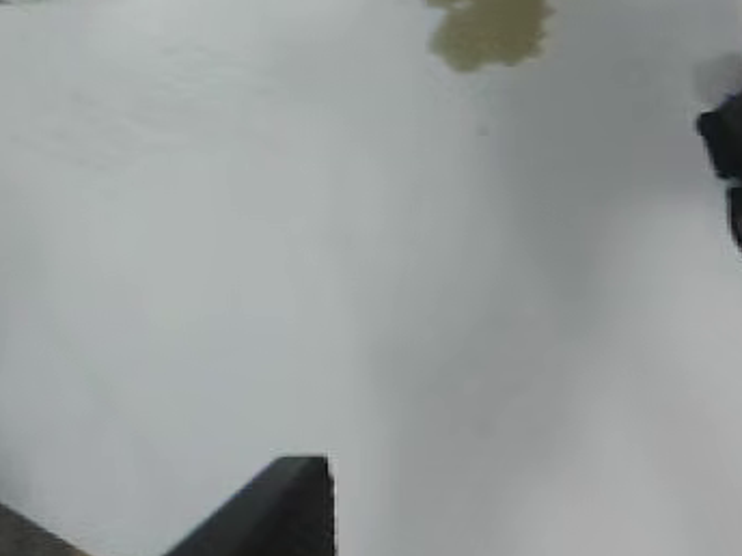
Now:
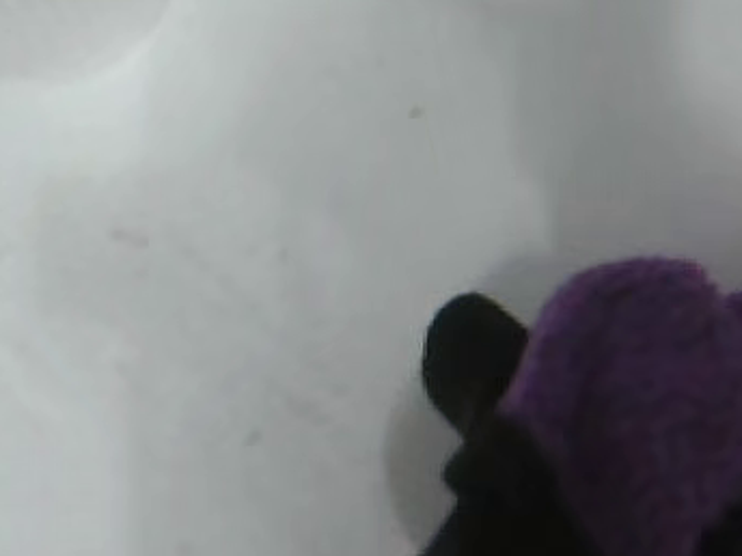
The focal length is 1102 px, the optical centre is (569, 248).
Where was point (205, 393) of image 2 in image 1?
[213, 99]
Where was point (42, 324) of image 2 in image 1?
[141, 99]
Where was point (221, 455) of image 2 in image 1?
[226, 122]
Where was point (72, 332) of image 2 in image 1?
[154, 97]
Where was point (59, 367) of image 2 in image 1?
[153, 114]
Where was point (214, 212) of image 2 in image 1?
[197, 23]
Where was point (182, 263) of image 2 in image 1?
[190, 50]
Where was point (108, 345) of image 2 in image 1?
[170, 96]
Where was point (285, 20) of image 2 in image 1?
out of view
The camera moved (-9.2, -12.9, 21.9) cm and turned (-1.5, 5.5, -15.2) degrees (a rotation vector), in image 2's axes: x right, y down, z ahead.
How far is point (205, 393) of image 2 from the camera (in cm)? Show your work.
Match in image 1: (213, 99)
Lens distortion: small
With the camera's turn undone = (213, 99) rotated by (1.5, -5.5, 15.2) degrees = (150, -42)
Parallax in y = -42 − 393 = -435 px
Pixels from centre = -42 − 248 = -290 px
Depth = (focal length × move down − pixels from centre × move ahead) / parallax = (1102 × (-12.9) − (-290) × 21.9) / (-435) = (-14215.8 − (-6351)) / (-435) = -7864.8 / (-435) = 18.1 cm
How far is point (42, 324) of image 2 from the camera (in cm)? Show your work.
Match in image 1: (141, 99)
Lens distortion: small
With the camera's turn undone = (141, 99) rotated by (1.5, -5.5, 15.2) degrees = (74, -64)
Parallax in y = -64 − 324 = -388 px
Pixels from centre = -64 − 248 = -312 px
Depth = (focal length × move down − pixels from centre × move ahead) / parallax = (1102 × (-12.9) − (-312) × 21.9) / (-388) = (-14215.8 − (-6832.8)) / (-388) = -7383 / (-388) = 19.0 cm
